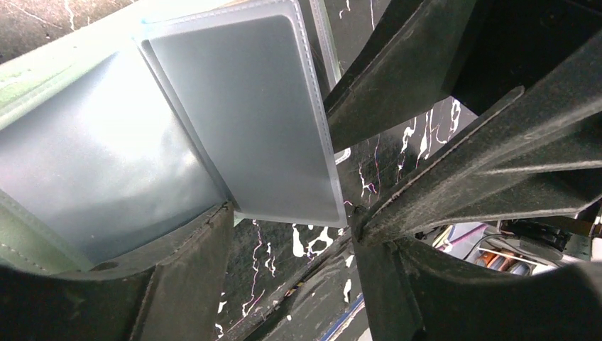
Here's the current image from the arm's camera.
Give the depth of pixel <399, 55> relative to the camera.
I'd estimate 100 mm.
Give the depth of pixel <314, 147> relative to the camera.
I'd estimate 104 mm.
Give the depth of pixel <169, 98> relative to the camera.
I'd estimate 114 mm.
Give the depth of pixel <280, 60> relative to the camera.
I'd estimate 87 mm.
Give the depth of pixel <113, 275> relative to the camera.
I'd estimate 61 mm.
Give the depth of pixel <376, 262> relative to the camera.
I'd estimate 102 mm.
